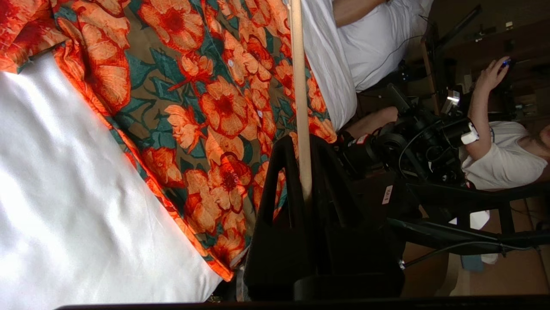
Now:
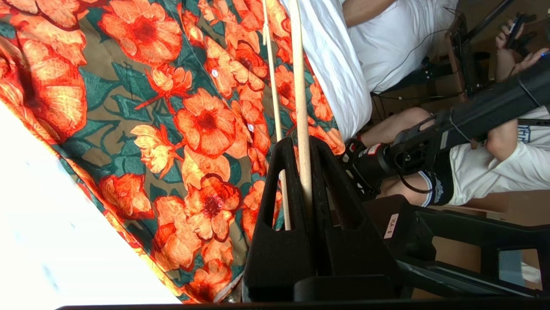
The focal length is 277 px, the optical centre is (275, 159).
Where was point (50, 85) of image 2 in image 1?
[103, 64]
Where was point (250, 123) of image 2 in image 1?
[259, 109]
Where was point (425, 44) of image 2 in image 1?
[402, 49]
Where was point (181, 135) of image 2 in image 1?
[205, 116]
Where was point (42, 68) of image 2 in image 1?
[96, 49]
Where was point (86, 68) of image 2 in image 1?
[129, 51]
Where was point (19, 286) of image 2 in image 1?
[84, 236]
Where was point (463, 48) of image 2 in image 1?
[435, 53]
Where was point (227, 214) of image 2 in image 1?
[242, 189]
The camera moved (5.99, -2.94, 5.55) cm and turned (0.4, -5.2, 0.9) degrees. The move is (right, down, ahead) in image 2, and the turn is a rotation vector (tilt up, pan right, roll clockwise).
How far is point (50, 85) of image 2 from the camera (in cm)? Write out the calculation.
Same point in image 1: (103, 64)
Lens distortion: small
Corrected for the turn = (103, 64) rotated by (-0.4, 5.2, -0.9) degrees = (135, 73)
Disparity in x = 135 − 50 = 85 px
Pixels from centre = 135 − 275 = -140 px
Depth = (focal length × move right − pixels from centre × move ahead) ÷ disparity = (277 × 5.99 − (-140) × 5.55) ÷ 85 = (1659.23 − (-777)) ÷ 85 = 2436.23 ÷ 85 = 28.7 cm
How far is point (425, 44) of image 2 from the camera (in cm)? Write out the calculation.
Same point in image 1: (402, 49)
Lens distortion: small
Corrected for the turn = (402, 49) rotated by (-0.4, 5.2, -0.9) degrees = (432, 44)
Disparity in x = 432 − 425 = 7 px, too small to triangulate
Depth ≈ 132.0 cm
